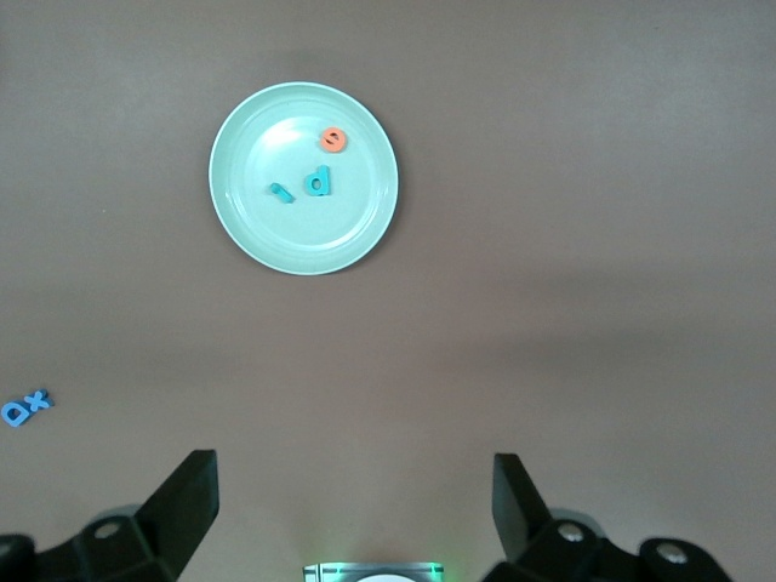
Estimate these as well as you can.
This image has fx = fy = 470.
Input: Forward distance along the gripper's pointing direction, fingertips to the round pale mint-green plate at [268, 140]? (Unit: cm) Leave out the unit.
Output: 36.3
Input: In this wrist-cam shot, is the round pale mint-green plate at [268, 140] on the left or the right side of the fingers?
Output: left
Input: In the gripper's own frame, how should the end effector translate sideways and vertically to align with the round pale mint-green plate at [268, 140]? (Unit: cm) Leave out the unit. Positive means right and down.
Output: [-11.7, -18.3]
